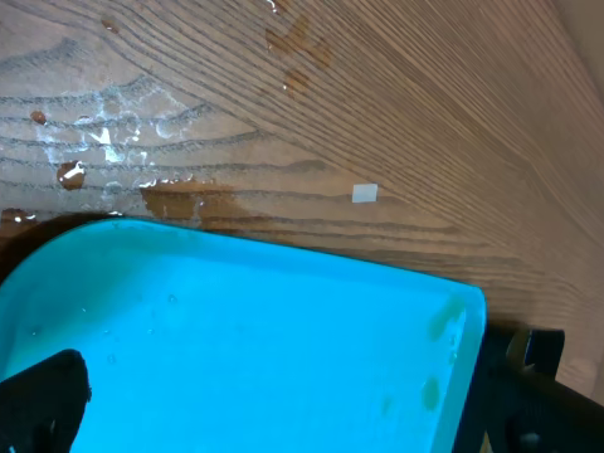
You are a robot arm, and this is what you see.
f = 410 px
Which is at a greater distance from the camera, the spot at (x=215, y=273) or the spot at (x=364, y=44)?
spot at (x=364, y=44)
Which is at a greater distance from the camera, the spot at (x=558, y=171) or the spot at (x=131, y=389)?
spot at (x=558, y=171)
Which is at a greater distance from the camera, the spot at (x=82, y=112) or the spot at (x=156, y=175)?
spot at (x=156, y=175)
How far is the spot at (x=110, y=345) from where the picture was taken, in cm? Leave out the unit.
18
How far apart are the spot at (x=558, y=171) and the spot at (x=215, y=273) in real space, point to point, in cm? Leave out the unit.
49
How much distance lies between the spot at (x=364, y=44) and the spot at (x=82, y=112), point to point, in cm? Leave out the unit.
17
